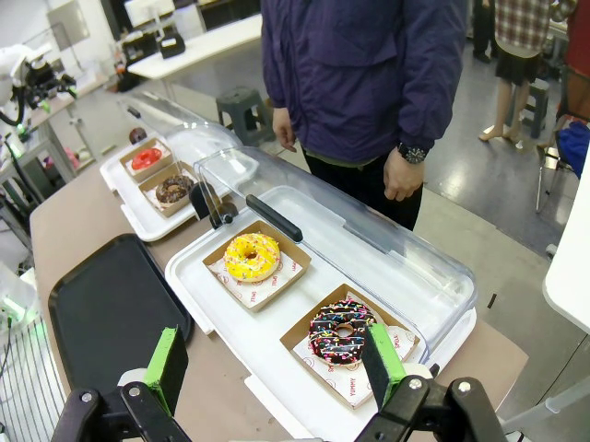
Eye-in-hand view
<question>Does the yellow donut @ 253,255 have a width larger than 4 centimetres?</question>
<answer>yes</answer>
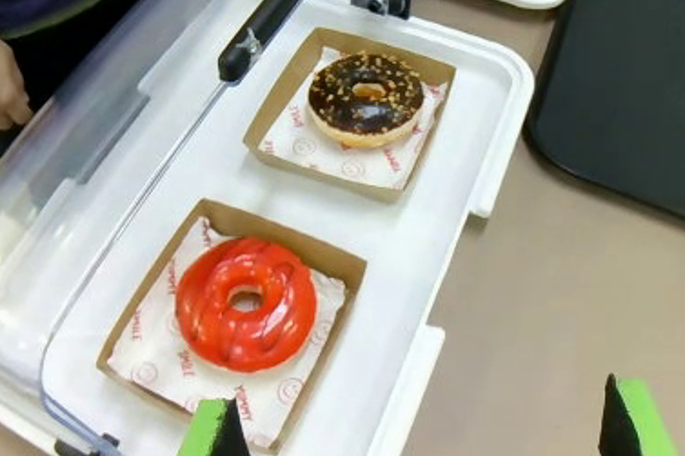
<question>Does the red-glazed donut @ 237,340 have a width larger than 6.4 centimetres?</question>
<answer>yes</answer>
